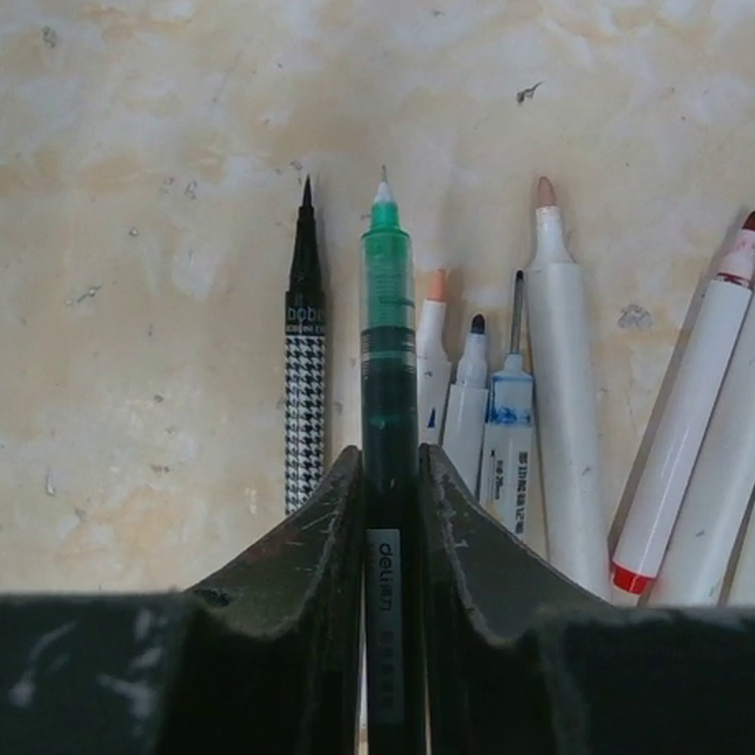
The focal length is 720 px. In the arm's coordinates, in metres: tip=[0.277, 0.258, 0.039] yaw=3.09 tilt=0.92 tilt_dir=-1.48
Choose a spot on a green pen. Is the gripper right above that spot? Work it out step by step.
Green pen: at (386, 327)
Where the gripper would land: (416, 453)
Offset right in the image ~ 0.004 m
Offset up in the image ~ 0.025 m
Image right, in the arm's axes = (cos(yaw), sin(yaw)) = (cos(3.09), sin(3.09)) = (-0.999, 0.052)
Image up, in the arm's axes = (-sin(yaw), cos(yaw)) = (-0.052, -0.999)
Move = offset right * image right + offset up * image up = 0.004 * (-0.999, 0.052) + 0.025 * (-0.052, -0.999) = (-0.005, -0.025) m
Target = tip + move = (0.277, 0.258) + (-0.005, -0.025) = (0.272, 0.233) m
Length of the move = sqrt((-0.005)**2 + (-0.025)**2) = 0.025 m
Lined up (within 0.02 m)? 0.025 >= 0.02, so no
